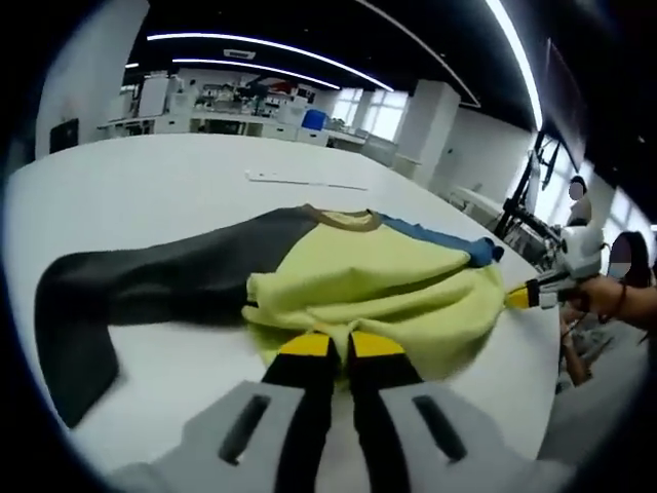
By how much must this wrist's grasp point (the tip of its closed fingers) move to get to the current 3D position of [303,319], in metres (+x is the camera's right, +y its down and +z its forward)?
(-0.020, 0.000, 0.011)

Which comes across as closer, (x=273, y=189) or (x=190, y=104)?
(x=273, y=189)

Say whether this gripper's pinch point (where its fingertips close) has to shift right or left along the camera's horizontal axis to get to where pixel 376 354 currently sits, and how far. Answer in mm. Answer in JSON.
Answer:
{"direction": "right", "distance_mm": 20}

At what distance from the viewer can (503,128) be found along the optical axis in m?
3.275

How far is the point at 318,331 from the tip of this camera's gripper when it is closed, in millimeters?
12

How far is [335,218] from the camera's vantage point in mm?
326

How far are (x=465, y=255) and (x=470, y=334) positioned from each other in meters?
0.188

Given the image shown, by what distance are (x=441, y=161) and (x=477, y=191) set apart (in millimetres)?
2212

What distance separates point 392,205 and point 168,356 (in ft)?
1.619

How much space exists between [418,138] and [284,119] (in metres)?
2.924

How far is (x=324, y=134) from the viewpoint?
234.1 cm

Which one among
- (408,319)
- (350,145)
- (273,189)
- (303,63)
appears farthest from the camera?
(303,63)

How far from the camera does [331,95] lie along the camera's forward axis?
20.089 feet

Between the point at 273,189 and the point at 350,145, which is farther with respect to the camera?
the point at 350,145

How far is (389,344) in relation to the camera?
0.319 ft

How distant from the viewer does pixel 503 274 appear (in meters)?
0.362

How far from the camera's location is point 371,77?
4542 millimetres

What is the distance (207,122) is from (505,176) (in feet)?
18.151

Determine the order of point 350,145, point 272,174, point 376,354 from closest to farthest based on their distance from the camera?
point 376,354
point 272,174
point 350,145

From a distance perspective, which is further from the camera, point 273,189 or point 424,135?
point 424,135

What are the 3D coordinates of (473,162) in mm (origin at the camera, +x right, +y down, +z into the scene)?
(3098, -1830, 3995)

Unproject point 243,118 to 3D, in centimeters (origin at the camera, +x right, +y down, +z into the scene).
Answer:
(-103.3, -136.6, 193.5)

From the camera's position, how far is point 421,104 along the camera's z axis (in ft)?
12.047

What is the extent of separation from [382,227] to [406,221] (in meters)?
0.103

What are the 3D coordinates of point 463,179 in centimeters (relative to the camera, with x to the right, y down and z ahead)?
(290.0, -147.4, 425.2)

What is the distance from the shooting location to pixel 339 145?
3.284 meters

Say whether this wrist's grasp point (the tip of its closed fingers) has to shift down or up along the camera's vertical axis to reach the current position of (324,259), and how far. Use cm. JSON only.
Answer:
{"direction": "up", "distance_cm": 3.3}
